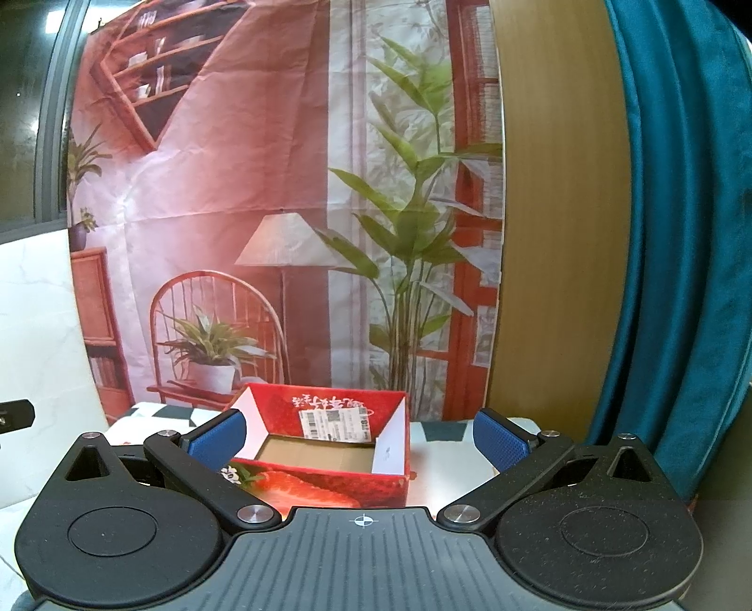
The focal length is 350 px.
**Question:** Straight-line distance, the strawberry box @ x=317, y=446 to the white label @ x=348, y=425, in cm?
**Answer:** Roughly 7.8 centimeters in a straight line.

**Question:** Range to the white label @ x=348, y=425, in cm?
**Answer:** The depth is 64.9 centimeters.

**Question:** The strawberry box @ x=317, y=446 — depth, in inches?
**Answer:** Estimated at 26.0 inches.

